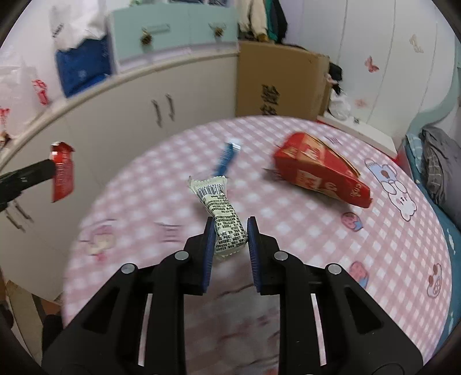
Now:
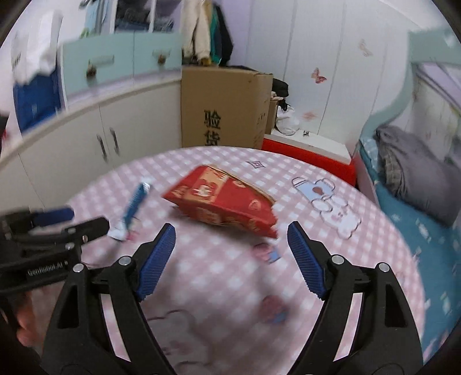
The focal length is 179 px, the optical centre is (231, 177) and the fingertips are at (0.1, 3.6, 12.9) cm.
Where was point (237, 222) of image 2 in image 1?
[332, 189]
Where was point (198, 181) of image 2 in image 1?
[303, 145]
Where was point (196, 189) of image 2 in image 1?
[303, 152]
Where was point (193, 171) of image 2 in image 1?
[291, 136]
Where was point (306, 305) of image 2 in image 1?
[380, 274]
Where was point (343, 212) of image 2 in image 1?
[404, 197]
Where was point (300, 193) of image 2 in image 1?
[372, 173]
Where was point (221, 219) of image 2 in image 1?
[320, 184]
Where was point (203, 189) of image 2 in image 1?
[310, 153]
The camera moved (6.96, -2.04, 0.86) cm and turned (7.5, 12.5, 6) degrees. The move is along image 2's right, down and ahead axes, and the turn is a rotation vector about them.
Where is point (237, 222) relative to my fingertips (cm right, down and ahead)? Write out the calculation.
In image 1: (332, 189)
Lens distortion: too large to triangulate
Depth by eye ≈ 17.0 cm
Right of the camera = (x − centre x) × depth ÷ focal length = (237 − 231) × 17.0 ÷ 179 = 0.6 cm
Down from the camera = (y − centre y) × depth ÷ focal length = (222 − 177) × 17.0 ÷ 179 = 4.3 cm
Offset = (right, down, depth) − fingertips = (0.6, 4.3, 17.0) − (0.1, 3.6, 12.9) = (0.5, 0.7, 4.1) cm
Would the fingertips close on that exact spot? no
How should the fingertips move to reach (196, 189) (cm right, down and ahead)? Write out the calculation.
In image 1: (303, 152)
Lens distortion: too large to triangulate
Depth by eye ≈ 17.9 cm
Right of the camera = (x − centre x) × depth ÷ focal length = (196 − 231) × 17.9 ÷ 179 = -3.5 cm
Down from the camera = (y − centre y) × depth ÷ focal length = (189 − 177) × 17.9 ÷ 179 = 1.2 cm
Offset = (right, down, depth) − fingertips = (-3.5, 1.2, 17.9) − (0.1, 3.6, 12.9) = (-3.6, -2.4, 5.0) cm
Would the fingertips close on that exact spot? no
